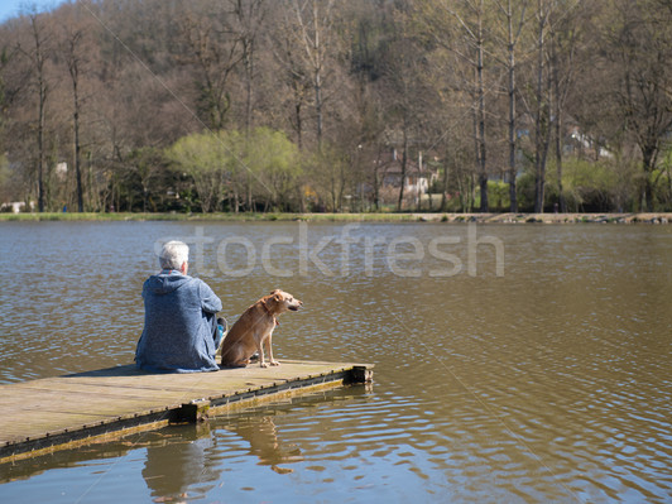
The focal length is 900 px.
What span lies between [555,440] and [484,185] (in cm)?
4990

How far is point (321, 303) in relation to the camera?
18045mm

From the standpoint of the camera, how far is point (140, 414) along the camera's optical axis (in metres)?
8.35

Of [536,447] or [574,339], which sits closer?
[536,447]

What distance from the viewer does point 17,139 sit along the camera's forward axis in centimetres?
7110

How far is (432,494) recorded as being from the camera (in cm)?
702

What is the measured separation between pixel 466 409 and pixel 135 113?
231ft

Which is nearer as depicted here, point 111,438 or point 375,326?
point 111,438

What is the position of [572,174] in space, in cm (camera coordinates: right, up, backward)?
(1454, 473, -5528)

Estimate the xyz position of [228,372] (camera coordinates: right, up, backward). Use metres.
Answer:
(-1.24, -1.37, -10.26)

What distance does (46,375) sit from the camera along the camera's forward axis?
1136 cm

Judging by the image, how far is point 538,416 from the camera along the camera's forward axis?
9198 millimetres

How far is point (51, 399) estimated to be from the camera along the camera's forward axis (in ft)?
29.0

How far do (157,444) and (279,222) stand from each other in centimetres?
4730

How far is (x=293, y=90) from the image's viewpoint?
210 ft

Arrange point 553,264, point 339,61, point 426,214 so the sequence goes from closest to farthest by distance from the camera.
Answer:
point 553,264 < point 426,214 < point 339,61

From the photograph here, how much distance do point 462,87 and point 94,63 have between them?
3580 cm

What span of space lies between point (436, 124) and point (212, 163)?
16.0 m

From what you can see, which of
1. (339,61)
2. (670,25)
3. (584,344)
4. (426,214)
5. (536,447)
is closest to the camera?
(536,447)

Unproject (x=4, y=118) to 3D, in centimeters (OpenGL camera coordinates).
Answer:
(-2591, 1046, -6997)

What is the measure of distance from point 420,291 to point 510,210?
3744 cm

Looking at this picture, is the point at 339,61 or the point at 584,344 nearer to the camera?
the point at 584,344

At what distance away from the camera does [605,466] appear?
24.8 feet
